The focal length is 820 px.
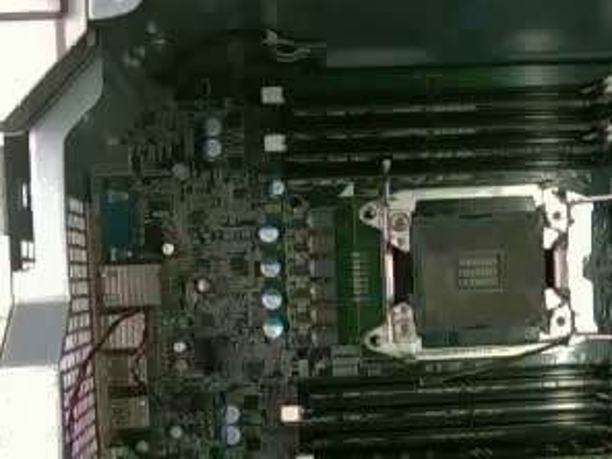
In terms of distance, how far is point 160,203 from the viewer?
1.172 ft

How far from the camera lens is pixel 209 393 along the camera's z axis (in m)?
0.353

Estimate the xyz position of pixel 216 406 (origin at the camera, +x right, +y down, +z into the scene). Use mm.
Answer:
(-40, 78, 353)

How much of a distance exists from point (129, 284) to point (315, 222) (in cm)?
8.5

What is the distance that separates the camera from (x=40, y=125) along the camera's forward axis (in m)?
0.223

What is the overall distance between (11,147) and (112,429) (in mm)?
151

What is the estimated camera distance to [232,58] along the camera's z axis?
1.099ft

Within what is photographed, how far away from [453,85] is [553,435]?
16.1 cm

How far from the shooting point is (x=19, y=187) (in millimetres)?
223

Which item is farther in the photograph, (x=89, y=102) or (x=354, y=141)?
(x=354, y=141)

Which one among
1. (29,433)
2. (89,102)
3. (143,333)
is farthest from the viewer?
(143,333)

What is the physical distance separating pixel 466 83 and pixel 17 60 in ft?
0.694

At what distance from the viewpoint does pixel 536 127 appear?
36.5 centimetres

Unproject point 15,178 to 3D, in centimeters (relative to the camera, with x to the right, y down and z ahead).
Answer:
(-7.9, -1.4, 22.3)

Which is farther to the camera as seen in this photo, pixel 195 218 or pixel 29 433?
pixel 195 218

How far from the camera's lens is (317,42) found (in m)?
0.322

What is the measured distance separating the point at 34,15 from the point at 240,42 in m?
0.112

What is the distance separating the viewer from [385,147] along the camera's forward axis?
362 millimetres

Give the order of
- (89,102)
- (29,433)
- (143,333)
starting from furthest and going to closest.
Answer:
(143,333) → (89,102) → (29,433)

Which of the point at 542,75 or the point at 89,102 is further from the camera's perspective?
the point at 542,75

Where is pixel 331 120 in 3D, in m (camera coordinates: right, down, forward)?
(0.011, -0.046, 0.360)

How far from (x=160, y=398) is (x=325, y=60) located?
0.161 metres

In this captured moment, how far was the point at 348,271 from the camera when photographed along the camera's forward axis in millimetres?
359
